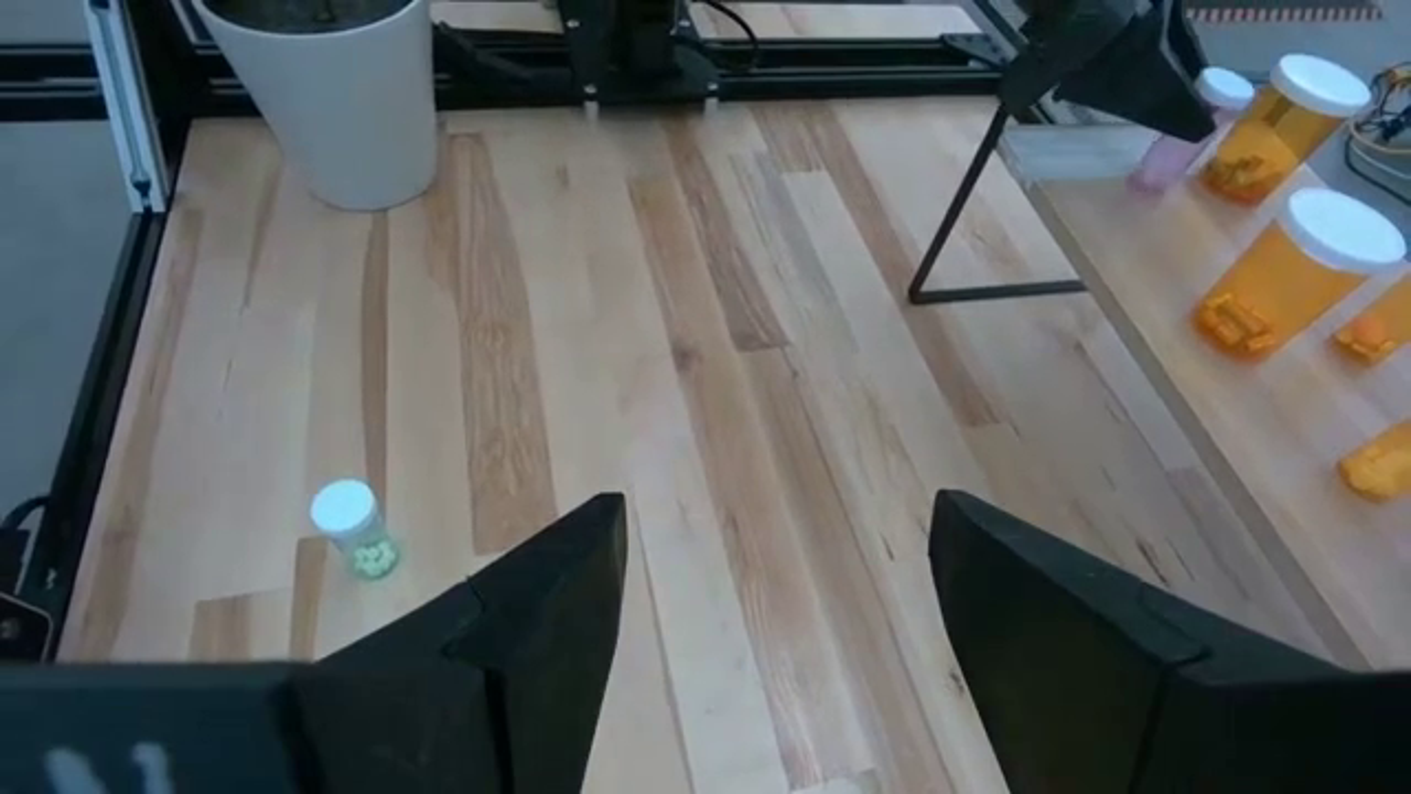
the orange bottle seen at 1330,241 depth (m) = 0.280
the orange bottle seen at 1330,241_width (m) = 0.043
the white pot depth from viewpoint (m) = 0.425
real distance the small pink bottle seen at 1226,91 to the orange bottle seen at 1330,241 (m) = 0.117
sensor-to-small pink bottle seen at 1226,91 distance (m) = 0.352
